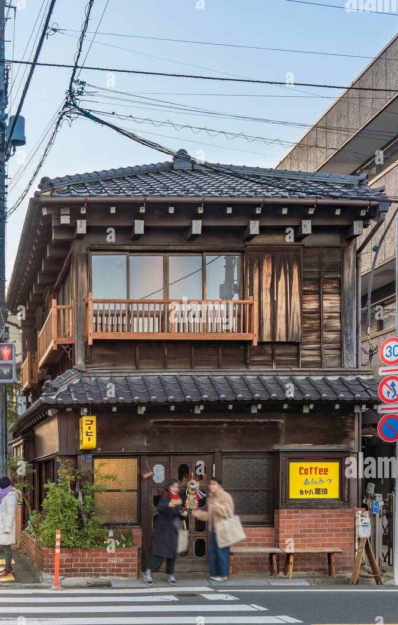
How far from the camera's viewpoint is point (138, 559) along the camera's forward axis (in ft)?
58.4

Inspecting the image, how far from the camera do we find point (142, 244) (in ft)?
63.8

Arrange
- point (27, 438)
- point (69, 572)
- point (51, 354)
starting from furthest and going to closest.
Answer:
point (27, 438), point (51, 354), point (69, 572)

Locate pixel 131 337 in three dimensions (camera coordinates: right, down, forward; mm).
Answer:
(-1371, 504, 18653)

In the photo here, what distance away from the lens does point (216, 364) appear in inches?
765

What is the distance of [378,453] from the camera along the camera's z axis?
32097 mm

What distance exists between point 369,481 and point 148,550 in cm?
1470

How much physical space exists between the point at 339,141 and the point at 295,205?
51.3 feet

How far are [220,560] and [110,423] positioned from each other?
16.0ft

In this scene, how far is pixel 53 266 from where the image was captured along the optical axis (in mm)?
22821

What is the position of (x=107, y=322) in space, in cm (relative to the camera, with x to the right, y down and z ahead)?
(-187, 20, 1884)

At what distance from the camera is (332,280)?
20025 mm

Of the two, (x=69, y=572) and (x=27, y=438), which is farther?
(x=27, y=438)

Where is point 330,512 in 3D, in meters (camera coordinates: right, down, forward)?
(2.71, 4.11, 18.73)

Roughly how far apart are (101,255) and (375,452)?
16.6 metres

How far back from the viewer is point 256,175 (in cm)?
2093

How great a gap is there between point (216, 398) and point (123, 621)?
21.4 feet

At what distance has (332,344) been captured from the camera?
1990 centimetres

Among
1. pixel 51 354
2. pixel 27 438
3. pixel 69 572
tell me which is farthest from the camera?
pixel 27 438

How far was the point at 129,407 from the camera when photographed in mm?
18312

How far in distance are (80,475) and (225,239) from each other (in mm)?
5827

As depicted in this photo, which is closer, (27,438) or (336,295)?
(336,295)
